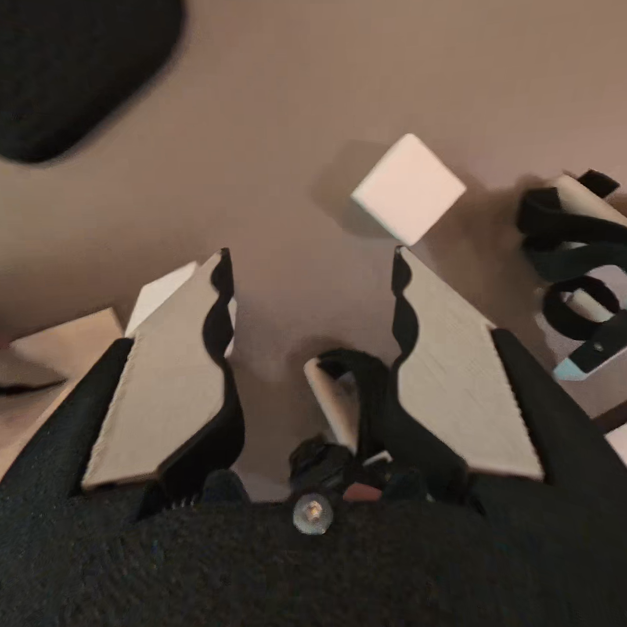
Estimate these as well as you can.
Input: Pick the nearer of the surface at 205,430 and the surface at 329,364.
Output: the surface at 205,430
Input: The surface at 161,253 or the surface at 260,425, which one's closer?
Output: the surface at 161,253
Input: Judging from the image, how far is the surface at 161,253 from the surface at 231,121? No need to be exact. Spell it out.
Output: twelve centimetres
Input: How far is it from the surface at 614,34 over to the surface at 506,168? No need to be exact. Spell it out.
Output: ten centimetres
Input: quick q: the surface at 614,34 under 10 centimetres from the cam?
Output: no
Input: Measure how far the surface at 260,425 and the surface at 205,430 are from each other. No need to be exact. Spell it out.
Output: twenty-seven centimetres
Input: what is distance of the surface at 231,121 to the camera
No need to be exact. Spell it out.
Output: twenty-five centimetres
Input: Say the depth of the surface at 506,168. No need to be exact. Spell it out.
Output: twenty-five centimetres
